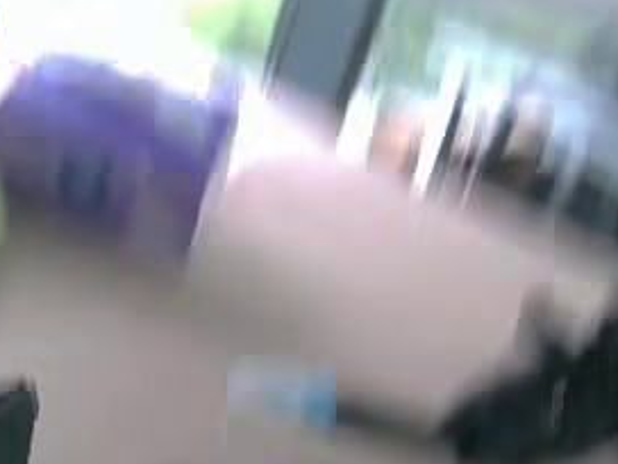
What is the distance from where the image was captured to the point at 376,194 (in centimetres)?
76.7

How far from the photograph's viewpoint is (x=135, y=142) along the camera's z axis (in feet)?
1.498

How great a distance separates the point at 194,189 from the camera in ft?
1.509

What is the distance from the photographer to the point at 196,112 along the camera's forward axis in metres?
0.492

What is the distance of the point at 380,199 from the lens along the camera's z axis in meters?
0.757

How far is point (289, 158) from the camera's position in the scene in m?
0.764

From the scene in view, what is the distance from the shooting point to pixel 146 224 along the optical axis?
0.465 m
